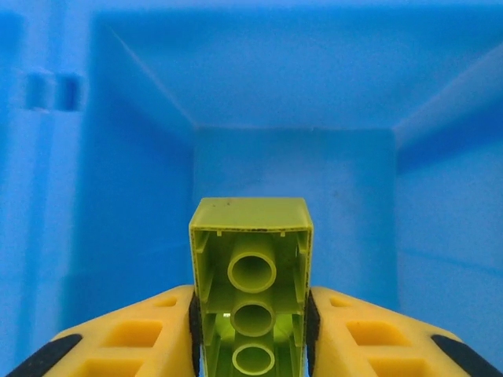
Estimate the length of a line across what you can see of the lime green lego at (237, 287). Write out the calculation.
Actual size ≈ 3.0 cm
Endpoints: (196, 287), (307, 287)
Size in pixels = 307 − 196 = 111 px
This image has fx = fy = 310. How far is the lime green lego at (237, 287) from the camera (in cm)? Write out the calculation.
Distance = focal length × actual size ÷ size in pixels = 310 × 3.0 ÷ 111 = 8.4 cm
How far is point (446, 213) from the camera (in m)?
0.131
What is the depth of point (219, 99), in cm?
14.9
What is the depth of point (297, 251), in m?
0.087
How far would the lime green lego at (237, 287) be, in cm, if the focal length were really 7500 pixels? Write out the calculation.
Distance = focal length × actual size ÷ size in pixels = 7500 × 3.0 ÷ 111 = 202.7 cm
